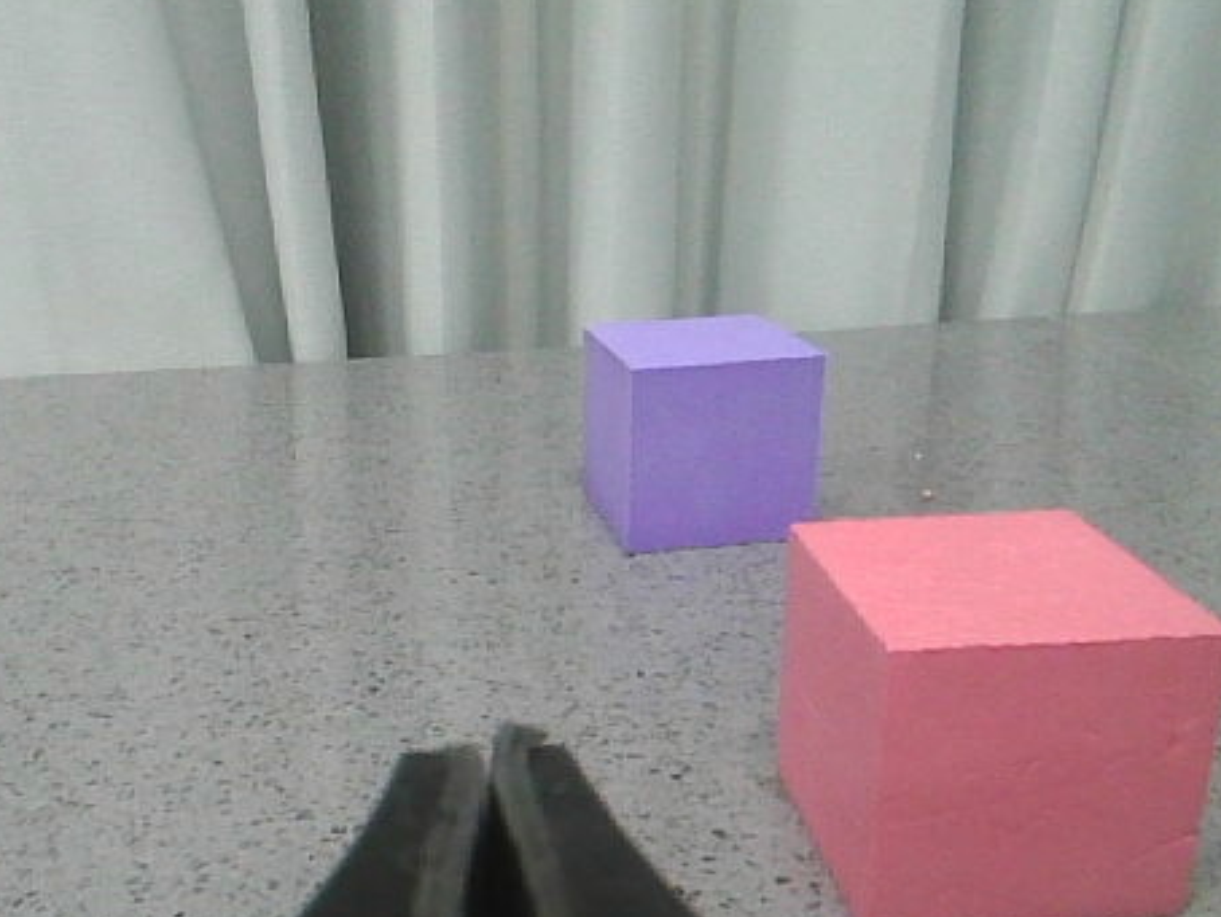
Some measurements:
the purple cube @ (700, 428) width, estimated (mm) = 79
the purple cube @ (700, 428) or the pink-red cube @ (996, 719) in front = pink-red cube
